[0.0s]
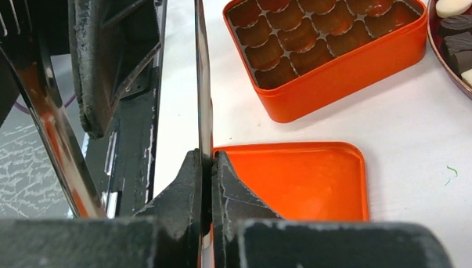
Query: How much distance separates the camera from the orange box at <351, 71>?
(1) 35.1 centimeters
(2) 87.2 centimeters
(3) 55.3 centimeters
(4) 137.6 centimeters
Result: 1
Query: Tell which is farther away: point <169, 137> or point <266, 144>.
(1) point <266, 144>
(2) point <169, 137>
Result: 2
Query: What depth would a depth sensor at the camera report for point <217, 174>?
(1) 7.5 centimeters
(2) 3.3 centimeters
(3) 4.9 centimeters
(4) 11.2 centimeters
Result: 4
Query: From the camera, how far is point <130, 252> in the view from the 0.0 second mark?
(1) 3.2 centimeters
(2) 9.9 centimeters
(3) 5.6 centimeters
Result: 1
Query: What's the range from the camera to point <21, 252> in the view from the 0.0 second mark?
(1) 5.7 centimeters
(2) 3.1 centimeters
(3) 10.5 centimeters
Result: 2
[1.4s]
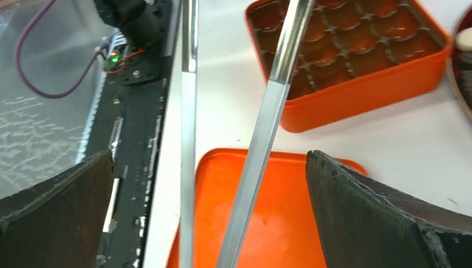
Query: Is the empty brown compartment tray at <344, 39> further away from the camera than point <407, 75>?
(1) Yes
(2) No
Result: 1
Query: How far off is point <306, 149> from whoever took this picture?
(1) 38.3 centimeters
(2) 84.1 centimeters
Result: 1
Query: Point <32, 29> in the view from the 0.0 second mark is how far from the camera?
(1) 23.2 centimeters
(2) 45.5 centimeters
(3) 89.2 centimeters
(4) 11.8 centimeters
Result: 4
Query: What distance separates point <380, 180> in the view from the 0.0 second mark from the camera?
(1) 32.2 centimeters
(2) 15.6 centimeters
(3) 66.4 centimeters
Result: 1
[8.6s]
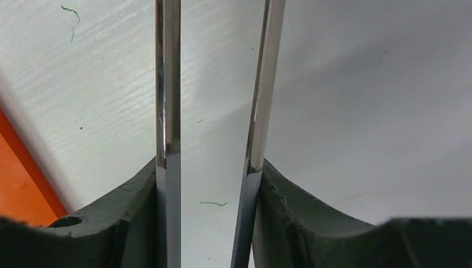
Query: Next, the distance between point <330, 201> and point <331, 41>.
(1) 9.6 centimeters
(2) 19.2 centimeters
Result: 1
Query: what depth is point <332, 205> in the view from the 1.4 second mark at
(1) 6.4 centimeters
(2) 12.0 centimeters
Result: 2
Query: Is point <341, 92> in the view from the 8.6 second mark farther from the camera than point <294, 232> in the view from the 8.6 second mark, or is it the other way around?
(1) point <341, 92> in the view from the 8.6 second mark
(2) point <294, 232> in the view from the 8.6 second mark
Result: 1
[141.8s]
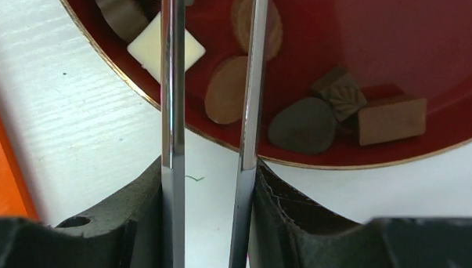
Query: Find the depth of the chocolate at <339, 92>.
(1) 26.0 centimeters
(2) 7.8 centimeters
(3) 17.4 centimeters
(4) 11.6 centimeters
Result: 3
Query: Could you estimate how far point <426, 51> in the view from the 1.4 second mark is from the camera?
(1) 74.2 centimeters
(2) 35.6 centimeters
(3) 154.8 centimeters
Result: 2
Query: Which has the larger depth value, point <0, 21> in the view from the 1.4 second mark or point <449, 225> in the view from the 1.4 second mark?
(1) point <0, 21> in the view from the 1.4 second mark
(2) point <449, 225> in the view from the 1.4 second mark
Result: 1
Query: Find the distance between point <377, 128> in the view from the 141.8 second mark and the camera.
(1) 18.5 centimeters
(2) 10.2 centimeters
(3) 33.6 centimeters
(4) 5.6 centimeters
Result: 1
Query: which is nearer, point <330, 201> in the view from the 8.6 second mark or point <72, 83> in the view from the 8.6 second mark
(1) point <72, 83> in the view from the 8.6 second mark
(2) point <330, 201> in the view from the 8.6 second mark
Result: 1
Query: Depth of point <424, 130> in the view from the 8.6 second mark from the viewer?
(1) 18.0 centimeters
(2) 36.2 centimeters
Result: 1
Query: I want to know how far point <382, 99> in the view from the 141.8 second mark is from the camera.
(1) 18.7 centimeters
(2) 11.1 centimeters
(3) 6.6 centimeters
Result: 1
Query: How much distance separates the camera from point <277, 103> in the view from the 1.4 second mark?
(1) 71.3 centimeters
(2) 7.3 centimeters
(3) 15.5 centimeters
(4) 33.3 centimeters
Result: 3
